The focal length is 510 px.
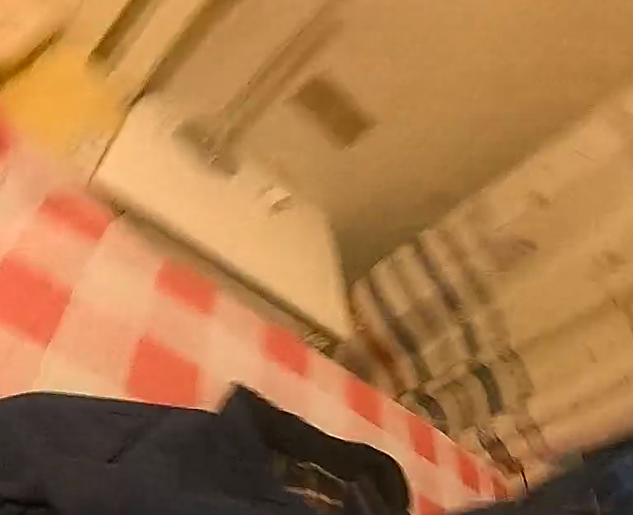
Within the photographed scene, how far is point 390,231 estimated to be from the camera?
1.289m

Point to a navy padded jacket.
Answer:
[142, 474]

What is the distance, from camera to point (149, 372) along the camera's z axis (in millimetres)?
333

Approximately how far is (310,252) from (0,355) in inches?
31.87

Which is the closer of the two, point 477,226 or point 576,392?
point 576,392

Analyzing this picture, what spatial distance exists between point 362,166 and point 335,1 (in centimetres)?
38.9

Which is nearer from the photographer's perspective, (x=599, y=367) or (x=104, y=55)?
(x=599, y=367)

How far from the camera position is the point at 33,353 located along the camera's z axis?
270 millimetres

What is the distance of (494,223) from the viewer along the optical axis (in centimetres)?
94.9

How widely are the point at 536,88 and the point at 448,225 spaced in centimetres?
42.9

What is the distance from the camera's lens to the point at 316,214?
119.3 cm

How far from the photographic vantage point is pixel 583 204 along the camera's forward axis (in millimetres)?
896

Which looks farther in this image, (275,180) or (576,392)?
(275,180)

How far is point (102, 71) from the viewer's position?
89.7 centimetres

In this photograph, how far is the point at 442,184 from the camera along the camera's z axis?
122.3cm

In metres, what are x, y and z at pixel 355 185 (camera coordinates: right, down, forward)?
(0.094, -0.171, 1.209)

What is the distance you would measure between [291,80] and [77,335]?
2.819ft

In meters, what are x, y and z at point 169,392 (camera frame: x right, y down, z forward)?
(-0.102, 0.092, 0.335)
